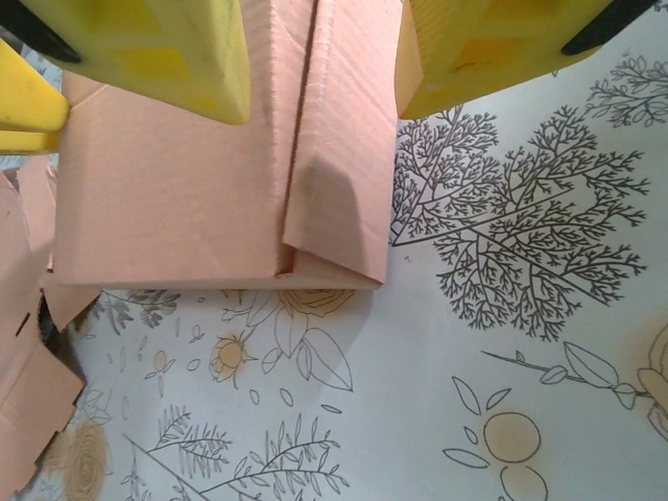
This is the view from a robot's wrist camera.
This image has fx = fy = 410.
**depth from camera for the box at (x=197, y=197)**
In camera coordinates, the box at (x=197, y=197) has a depth of 0.120 meters.

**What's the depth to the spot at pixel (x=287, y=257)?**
From the viewpoint of this photo, the spot at pixel (x=287, y=257) is 0.099 meters away.

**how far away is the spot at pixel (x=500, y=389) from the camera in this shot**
The spot at pixel (x=500, y=389) appears at a camera distance of 0.098 meters.

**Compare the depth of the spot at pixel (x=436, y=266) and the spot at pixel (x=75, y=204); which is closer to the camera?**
Between the spot at pixel (x=436, y=266) and the spot at pixel (x=75, y=204), the one more in the foreground is the spot at pixel (x=436, y=266).

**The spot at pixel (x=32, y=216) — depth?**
Looking through the camera, the spot at pixel (x=32, y=216) is about 0.316 meters away.

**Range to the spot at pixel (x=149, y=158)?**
The image puts the spot at pixel (x=149, y=158) at a depth of 0.139 meters.

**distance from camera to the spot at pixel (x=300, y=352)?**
In camera coordinates, the spot at pixel (x=300, y=352) has a depth of 0.138 meters.

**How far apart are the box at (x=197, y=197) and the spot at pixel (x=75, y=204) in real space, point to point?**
The distance from the box at (x=197, y=197) to the spot at pixel (x=75, y=204) is 0.092 meters.

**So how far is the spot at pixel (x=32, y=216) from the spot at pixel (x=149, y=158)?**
The Euclidean distance from the spot at pixel (x=32, y=216) to the spot at pixel (x=149, y=158) measures 0.246 meters.

